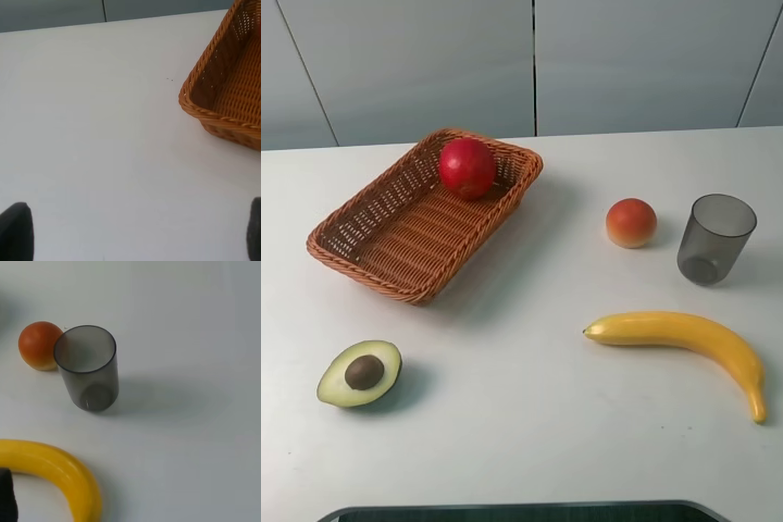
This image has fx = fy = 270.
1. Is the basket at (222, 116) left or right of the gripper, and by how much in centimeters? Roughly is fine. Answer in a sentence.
My estimate is 12 centimetres to the right.
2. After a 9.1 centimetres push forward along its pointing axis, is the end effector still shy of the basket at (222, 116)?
Yes.
